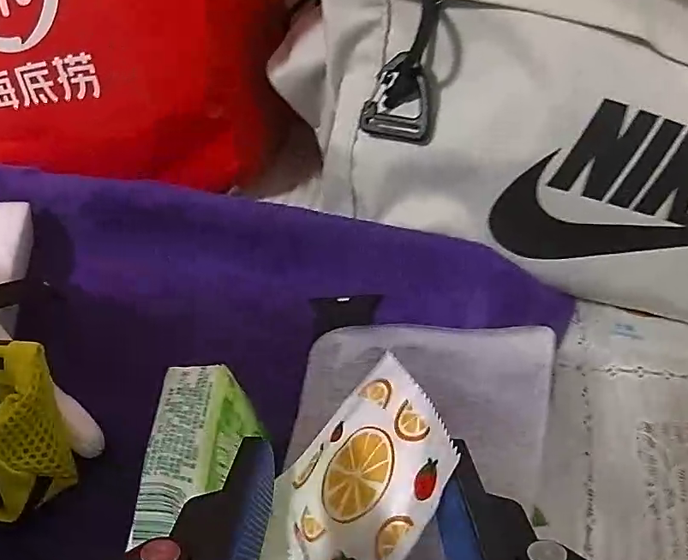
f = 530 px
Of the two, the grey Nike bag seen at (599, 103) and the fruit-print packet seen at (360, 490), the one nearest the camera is the fruit-print packet.
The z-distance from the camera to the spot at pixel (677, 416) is 19 cm.
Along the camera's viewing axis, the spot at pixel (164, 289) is 25 cm out.
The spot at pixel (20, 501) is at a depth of 16 cm.
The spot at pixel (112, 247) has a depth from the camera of 27 cm.
